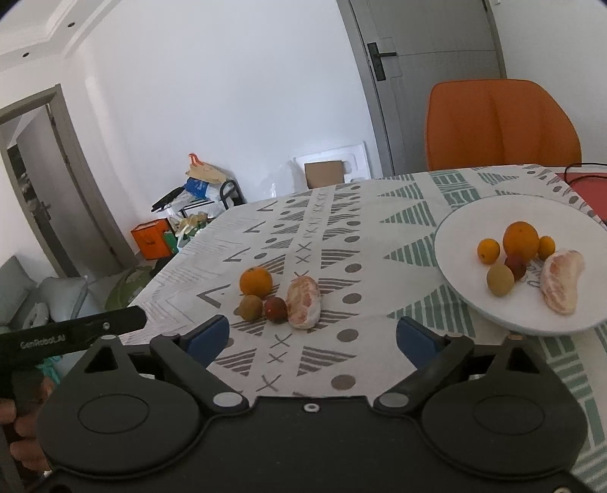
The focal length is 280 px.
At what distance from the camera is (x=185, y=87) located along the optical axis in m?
1.597

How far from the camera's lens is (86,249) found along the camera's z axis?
2.319 meters

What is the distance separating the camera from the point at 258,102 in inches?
62.53

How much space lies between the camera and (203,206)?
5.938 ft

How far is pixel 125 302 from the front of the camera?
1910 mm

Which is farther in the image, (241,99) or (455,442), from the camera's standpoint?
(241,99)

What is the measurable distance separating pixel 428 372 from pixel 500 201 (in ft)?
0.964

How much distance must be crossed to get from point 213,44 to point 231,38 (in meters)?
0.136

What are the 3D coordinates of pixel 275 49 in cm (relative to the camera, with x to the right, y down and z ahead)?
(-21.8, -120.2, 137.1)

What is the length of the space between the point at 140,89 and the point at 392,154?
193.0cm

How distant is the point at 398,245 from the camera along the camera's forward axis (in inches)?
12.50

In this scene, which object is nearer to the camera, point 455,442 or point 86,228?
point 455,442

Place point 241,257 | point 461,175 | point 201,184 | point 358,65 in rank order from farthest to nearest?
point 201,184 > point 358,65 > point 461,175 > point 241,257

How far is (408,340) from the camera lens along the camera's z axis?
112 millimetres

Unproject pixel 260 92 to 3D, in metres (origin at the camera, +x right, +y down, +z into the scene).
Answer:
(-0.322, -0.987, 1.550)

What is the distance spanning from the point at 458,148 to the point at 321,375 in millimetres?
638

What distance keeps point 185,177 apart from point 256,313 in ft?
6.806

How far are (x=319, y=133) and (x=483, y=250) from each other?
1572mm

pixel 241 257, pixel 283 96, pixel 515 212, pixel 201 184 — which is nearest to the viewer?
pixel 515 212

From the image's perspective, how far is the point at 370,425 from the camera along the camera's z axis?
0.160 ft

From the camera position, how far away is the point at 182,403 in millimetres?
51

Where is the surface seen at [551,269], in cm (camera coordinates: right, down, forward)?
(21.2, 1.6, 18.4)

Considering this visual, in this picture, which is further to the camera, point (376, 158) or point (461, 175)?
point (376, 158)
